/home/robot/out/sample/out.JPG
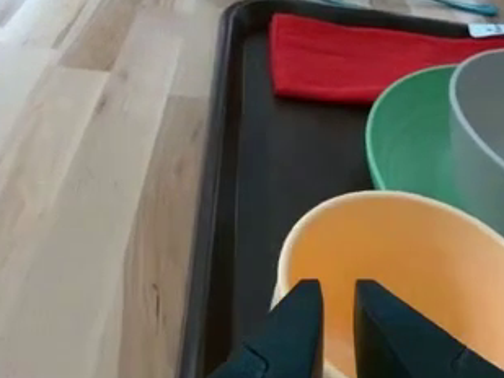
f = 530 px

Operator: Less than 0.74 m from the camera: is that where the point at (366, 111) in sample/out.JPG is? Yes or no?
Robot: Yes
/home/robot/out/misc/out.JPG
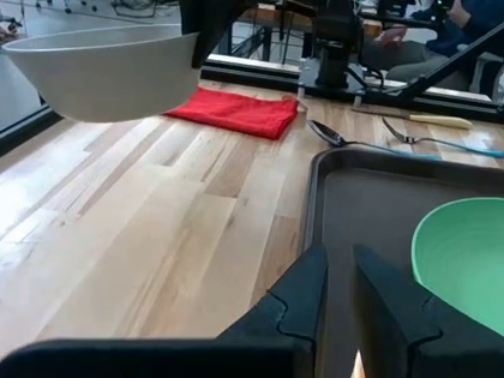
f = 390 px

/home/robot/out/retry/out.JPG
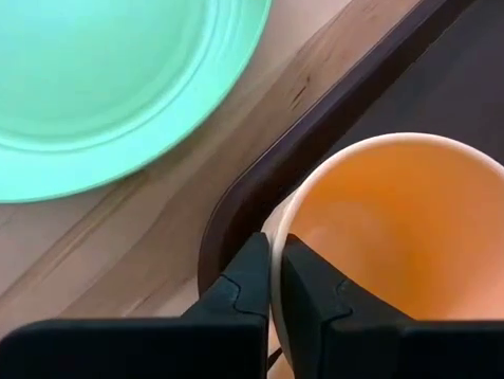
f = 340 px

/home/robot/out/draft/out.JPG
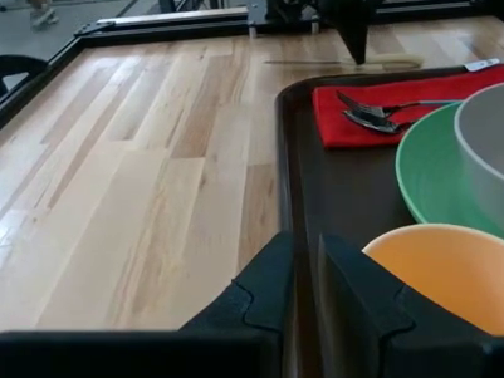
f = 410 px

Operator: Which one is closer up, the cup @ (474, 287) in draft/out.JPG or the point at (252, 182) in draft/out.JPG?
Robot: The cup @ (474, 287) in draft/out.JPG
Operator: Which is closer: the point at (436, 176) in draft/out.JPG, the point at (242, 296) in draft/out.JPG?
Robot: The point at (242, 296) in draft/out.JPG
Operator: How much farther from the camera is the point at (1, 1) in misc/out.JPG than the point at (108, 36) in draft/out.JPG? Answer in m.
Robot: 3.861 m
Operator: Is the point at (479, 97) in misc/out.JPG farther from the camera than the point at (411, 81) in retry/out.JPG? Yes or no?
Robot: Yes
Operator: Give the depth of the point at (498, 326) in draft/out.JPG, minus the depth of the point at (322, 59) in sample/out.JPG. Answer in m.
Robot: -0.251 m
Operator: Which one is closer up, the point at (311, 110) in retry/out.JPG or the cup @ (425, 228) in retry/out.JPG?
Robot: The cup @ (425, 228) in retry/out.JPG
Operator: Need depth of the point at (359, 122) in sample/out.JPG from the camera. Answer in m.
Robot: 0.385 m
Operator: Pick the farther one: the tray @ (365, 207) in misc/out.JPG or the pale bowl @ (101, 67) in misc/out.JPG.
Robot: The tray
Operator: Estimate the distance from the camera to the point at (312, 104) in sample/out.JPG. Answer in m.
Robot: 0.396 m
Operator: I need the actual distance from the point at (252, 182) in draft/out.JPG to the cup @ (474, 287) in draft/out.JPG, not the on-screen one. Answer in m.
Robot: 0.230 m
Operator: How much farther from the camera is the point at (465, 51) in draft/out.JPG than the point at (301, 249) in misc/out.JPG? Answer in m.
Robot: 0.208 m
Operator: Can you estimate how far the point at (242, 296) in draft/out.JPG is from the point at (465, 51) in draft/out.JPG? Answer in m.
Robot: 0.631 m
